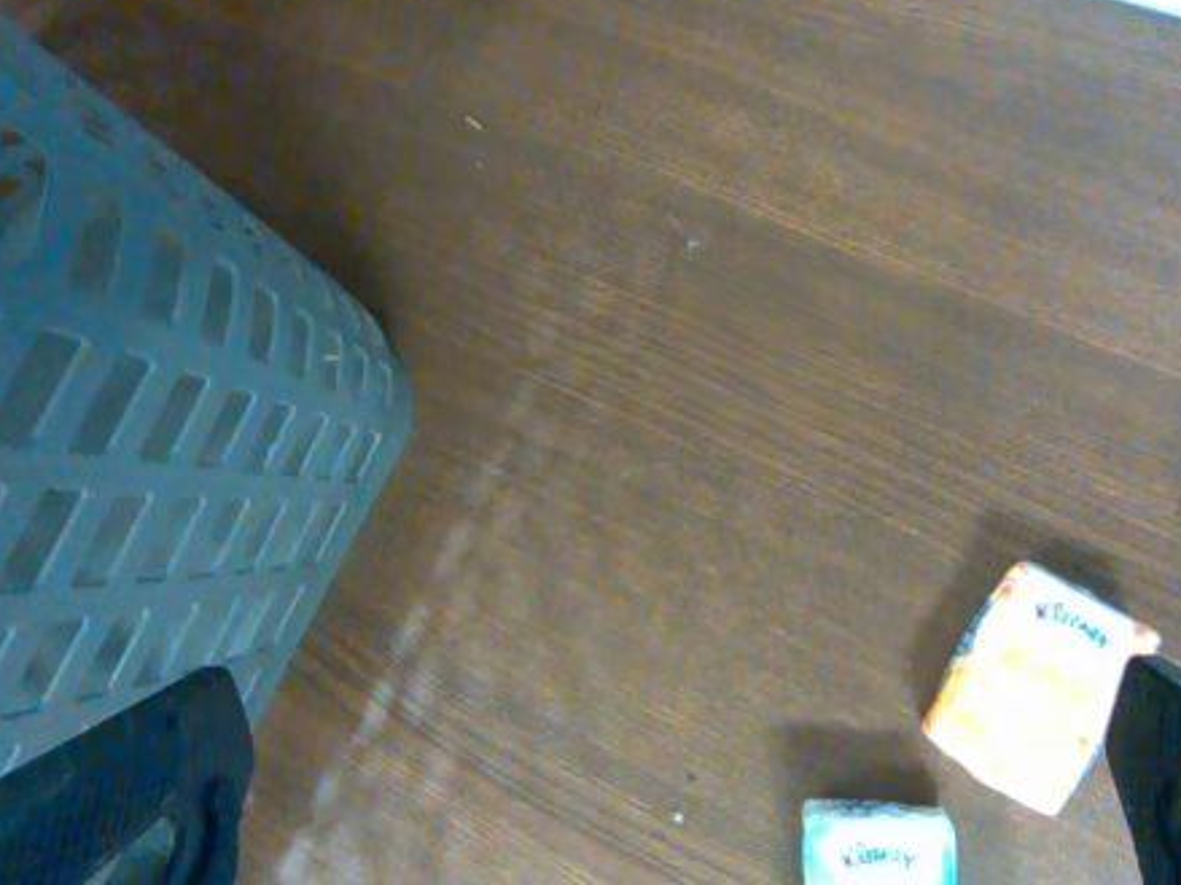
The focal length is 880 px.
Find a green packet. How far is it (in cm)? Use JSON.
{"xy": [883, 843], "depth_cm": 31.3}
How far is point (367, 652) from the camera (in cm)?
38.6
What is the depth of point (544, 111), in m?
0.423
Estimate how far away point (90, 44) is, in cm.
48.1
